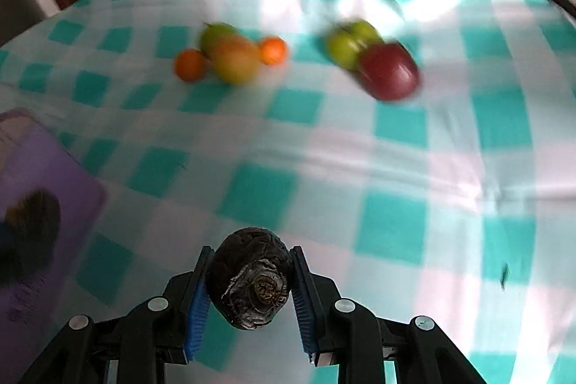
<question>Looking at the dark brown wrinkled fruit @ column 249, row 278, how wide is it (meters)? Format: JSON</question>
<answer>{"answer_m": 0.035}</answer>
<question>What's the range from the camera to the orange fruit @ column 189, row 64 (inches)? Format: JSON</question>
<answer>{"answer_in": 12.1}</answer>
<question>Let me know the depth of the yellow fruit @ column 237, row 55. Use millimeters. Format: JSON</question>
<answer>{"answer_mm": 268}</answer>
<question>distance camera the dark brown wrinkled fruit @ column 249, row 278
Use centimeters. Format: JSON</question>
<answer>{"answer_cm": 9.8}</answer>
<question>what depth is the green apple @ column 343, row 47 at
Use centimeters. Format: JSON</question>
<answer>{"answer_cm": 25.2}</answer>
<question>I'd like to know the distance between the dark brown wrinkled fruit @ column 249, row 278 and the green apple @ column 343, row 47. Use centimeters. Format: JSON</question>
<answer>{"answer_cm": 26.5}</answer>
